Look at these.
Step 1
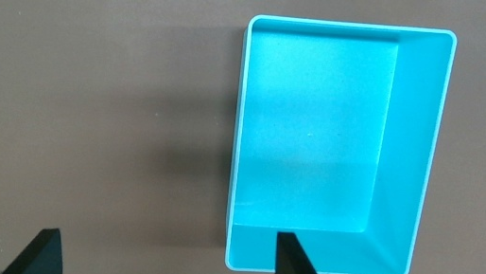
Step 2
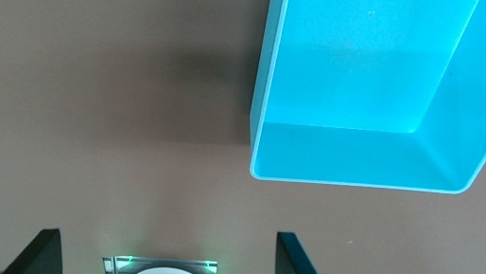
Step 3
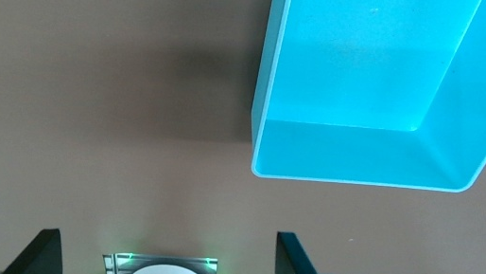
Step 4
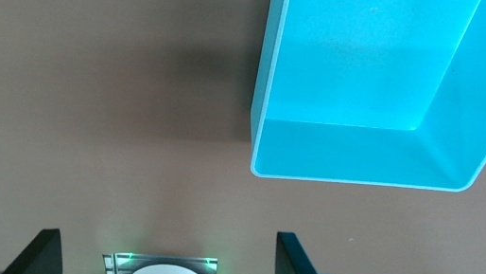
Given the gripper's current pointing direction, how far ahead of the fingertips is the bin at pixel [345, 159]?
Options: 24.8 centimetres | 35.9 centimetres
24.8 centimetres
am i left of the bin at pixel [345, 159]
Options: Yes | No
Yes
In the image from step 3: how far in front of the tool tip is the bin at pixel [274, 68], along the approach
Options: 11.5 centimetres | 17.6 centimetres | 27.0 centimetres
17.6 centimetres
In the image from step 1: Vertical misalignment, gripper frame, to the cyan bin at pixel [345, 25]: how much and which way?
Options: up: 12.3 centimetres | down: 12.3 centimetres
up: 12.3 centimetres
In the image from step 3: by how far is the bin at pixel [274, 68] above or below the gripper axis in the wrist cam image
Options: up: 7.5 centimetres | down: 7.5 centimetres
up: 7.5 centimetres
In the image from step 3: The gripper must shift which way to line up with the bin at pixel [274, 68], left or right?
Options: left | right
right
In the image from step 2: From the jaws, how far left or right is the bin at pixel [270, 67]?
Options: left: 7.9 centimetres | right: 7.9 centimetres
right: 7.9 centimetres
